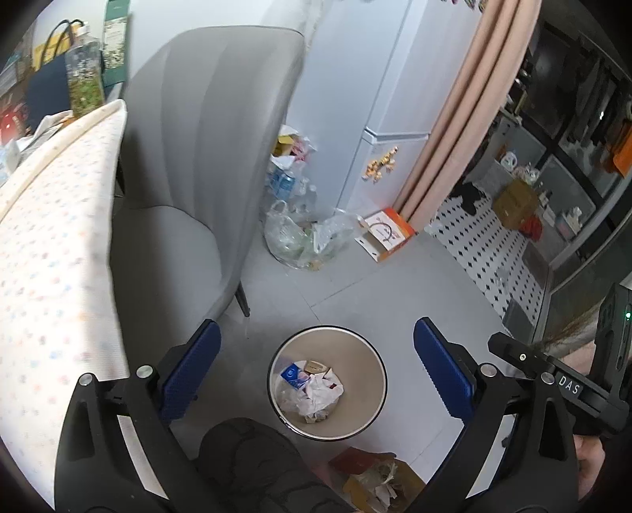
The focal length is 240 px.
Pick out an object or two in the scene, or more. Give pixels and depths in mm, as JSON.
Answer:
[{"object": "round waste bin", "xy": [371, 355], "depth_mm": 482}, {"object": "blue-and-white packet", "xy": [292, 373], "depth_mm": 620}, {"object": "grey upholstered chair", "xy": [205, 158], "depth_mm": 434}]

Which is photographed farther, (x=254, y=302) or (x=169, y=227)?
(x=254, y=302)

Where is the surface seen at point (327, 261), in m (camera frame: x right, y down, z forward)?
(0.053, 0.039, 1.123)

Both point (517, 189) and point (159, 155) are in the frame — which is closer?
point (159, 155)

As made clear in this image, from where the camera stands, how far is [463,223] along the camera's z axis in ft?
5.331

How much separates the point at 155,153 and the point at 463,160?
3.831 feet

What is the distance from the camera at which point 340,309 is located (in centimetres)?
99.4

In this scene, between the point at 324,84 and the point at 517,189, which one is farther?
the point at 517,189

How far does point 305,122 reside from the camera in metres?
0.984

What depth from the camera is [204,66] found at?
34.9 cm

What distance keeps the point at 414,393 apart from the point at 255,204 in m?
0.949

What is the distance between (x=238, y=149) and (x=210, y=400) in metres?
0.786

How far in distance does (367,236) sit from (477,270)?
0.861m

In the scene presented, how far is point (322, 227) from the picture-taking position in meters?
0.920

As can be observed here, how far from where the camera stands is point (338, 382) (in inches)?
24.52

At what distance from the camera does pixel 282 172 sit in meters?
0.909

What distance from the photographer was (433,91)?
2.341 feet

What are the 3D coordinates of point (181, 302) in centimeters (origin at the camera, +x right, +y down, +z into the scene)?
(-26.8, 9.8, 42.7)
